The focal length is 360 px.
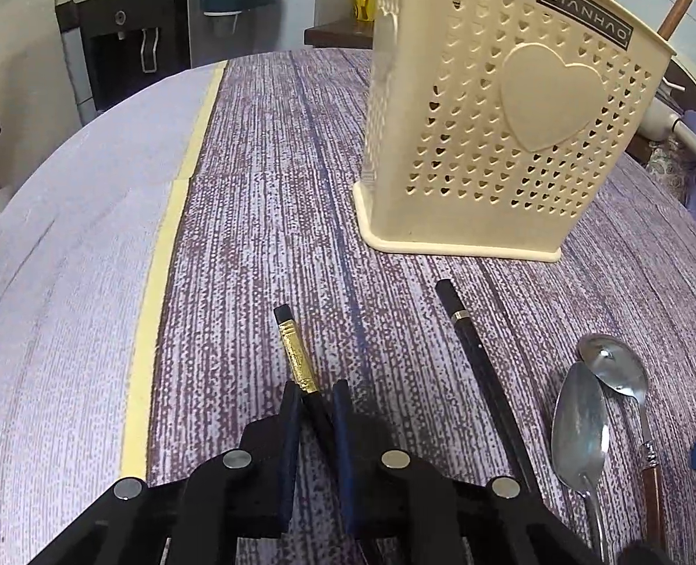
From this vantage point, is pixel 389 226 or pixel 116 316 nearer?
pixel 116 316

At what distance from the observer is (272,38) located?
70.4 cm

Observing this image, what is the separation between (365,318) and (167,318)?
8.6cm

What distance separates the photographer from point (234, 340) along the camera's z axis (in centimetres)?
13.7

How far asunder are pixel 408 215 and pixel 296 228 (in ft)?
0.19

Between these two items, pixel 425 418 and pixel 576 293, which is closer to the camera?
pixel 425 418

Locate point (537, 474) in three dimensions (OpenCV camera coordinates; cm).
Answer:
(7.8, 7.5, 11.4)

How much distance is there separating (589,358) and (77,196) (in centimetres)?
32.0

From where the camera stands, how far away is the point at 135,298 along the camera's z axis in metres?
0.14

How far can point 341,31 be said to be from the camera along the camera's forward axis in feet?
2.07

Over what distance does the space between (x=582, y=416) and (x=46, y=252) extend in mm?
282

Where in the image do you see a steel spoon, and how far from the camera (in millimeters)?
(577,428), 113 millimeters

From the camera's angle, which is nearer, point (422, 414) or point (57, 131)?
point (422, 414)

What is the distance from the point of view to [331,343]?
142mm

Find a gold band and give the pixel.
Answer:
[295,347]

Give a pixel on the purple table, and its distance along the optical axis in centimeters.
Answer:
(257, 201), 19.5 centimeters

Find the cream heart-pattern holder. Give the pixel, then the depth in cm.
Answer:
[507, 143], 13.5 cm

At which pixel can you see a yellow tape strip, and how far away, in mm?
(164, 253), 162 mm

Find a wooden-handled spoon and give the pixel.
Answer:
[612, 364]

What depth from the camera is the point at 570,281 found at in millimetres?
189

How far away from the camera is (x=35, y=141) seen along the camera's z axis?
52.1 cm

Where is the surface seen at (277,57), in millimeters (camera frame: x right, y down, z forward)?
(-87, -304, 404)

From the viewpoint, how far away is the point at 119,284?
14.6cm
